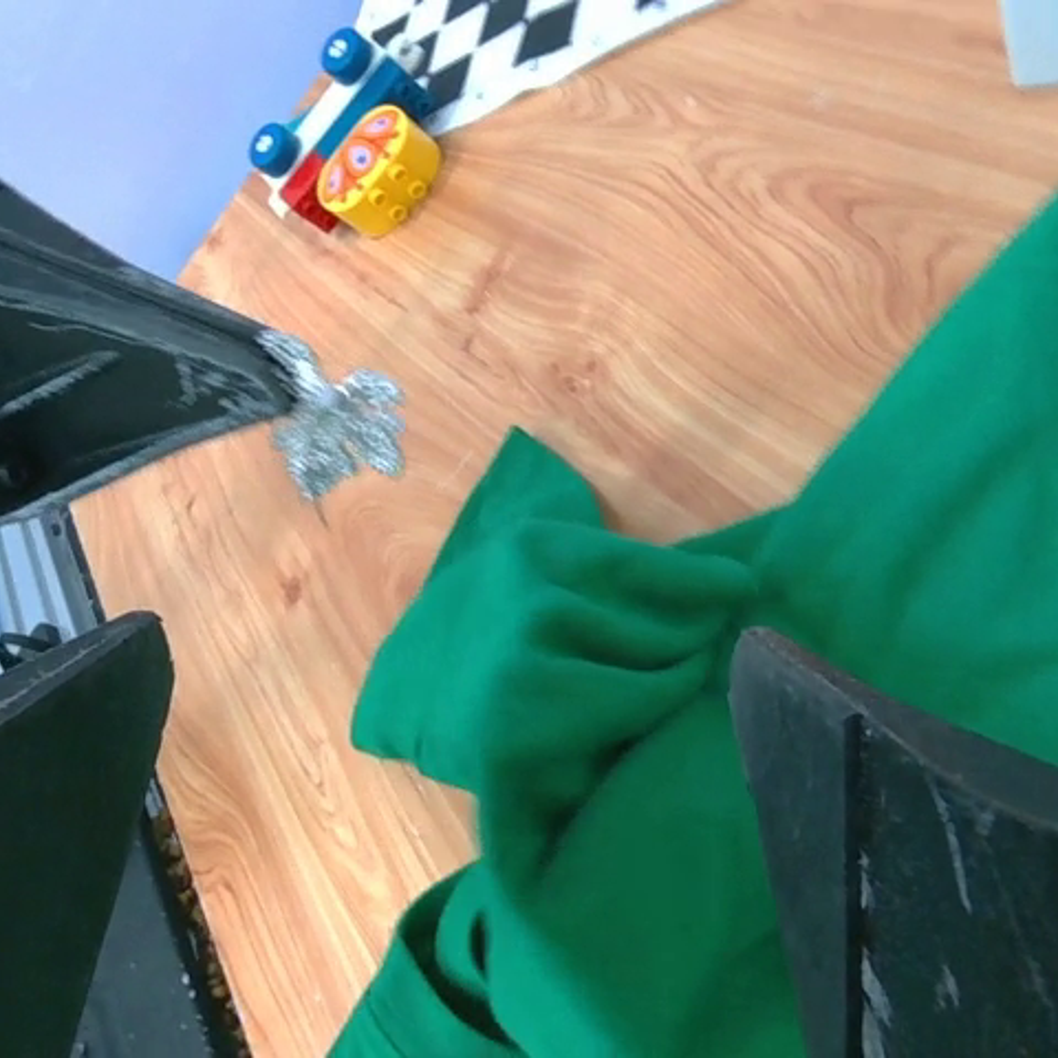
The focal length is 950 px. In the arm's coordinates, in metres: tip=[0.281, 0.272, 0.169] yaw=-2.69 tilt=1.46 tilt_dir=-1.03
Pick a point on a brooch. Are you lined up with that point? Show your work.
Brooch: at (336, 424)
Spot straight below the gripper: (712, 772)
Gap right in the picture ≈ -0.031 m
Gap up in the picture ≈ 0.057 m
Picture right, in the arm's axes = (cos(yaw), sin(yaw)) = (cos(-2.69), sin(-2.69)) = (-0.900, -0.436)
Picture up, in the arm's axes = (-sin(yaw), cos(yaw)) = (0.436, -0.900)
Move = gap right × picture right + gap up × picture up = -0.031 × (-0.900, -0.436) + 0.057 × (0.436, -0.900) = (0.053, -0.038) m
New position = tip + move = (0.281, 0.272) + (0.053, -0.038) = (0.334, 0.234) m
Length of the move = √(0.053² + (-0.038)²) = 0.065 m
Lined up (within 0.02 m)? 0.065 ≥ 0.02, so no
